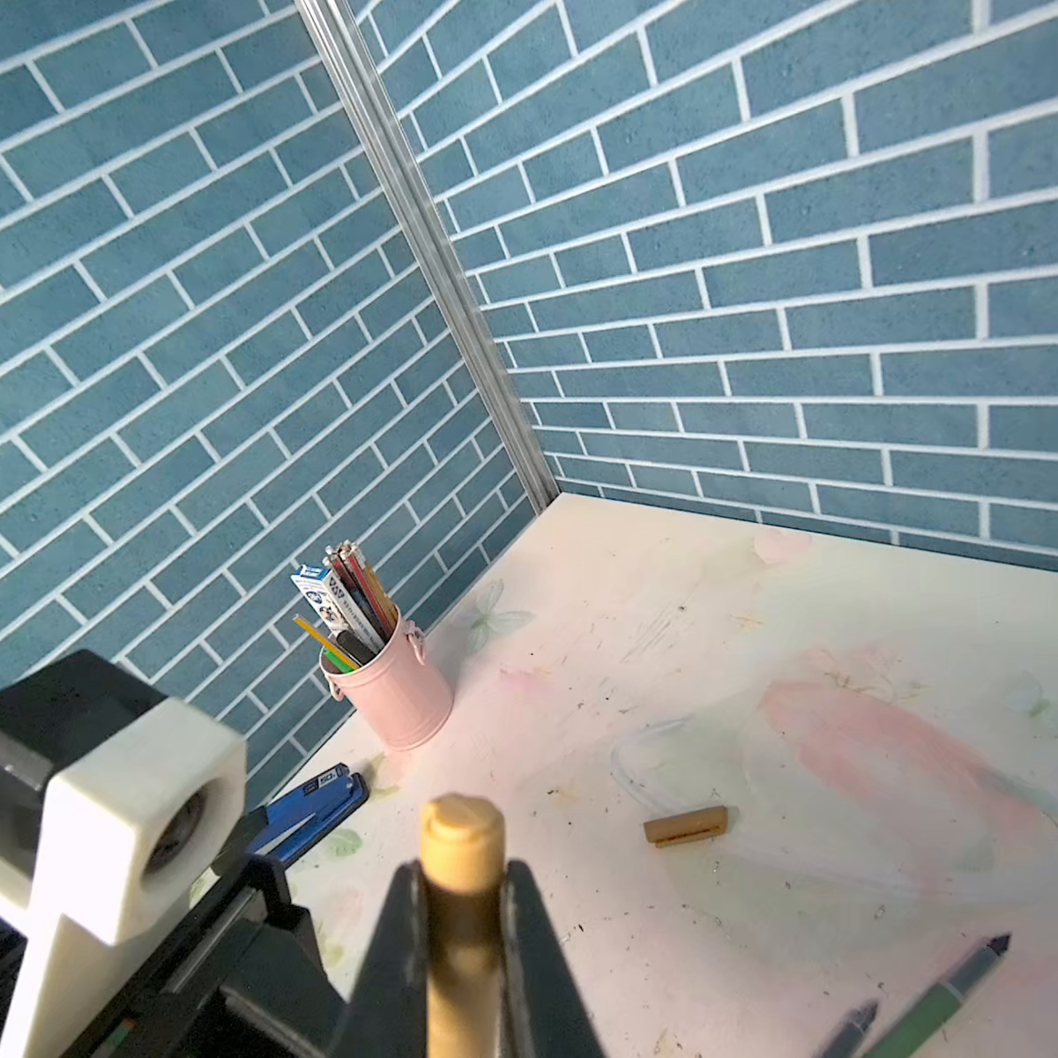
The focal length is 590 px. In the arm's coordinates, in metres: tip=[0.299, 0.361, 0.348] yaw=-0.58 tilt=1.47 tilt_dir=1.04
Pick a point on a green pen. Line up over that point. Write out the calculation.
Green pen: at (931, 1011)
Where the gripper would land: (452, 888)
Error right in the picture ≈ 0.107 m
Error up in the picture ≈ 0.083 m (as if seen from straight overhead; perspective puts the point's pixel below the landing spot)
Picture right, in the arm's axes = (cos(yaw), sin(yaw)) = (cos(-0.58), sin(-0.58)) = (0.836, -0.548)
Picture up, in the arm's axes = (-sin(yaw), cos(yaw)) = (0.548, 0.836)
Move = error right × picture right + error up × picture up = 0.107 × (0.836, -0.548) + 0.083 × (0.548, 0.836) = (0.135, 0.011) m
New position = tip + move = (0.299, 0.361) + (0.135, 0.011) = (0.434, 0.372) m
Length of the move = √(0.135² + 0.011²) = 0.135 m
Lined up to begin with (within 0.02 m)? 0.135 ≥ 0.02, so no
